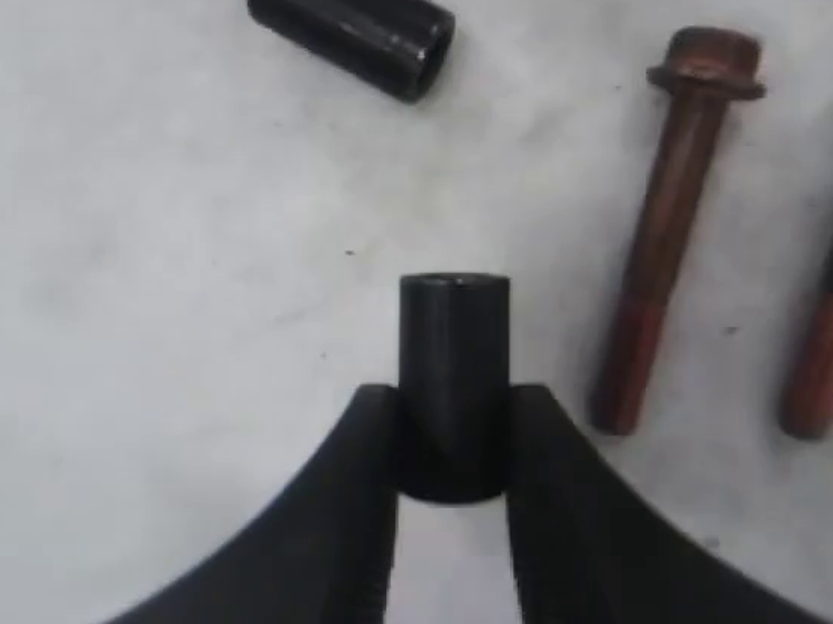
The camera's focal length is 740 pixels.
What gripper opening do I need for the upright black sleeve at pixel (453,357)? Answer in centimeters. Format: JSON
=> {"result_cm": 1.7}
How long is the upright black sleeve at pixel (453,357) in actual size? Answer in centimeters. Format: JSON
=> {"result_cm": 3.4}
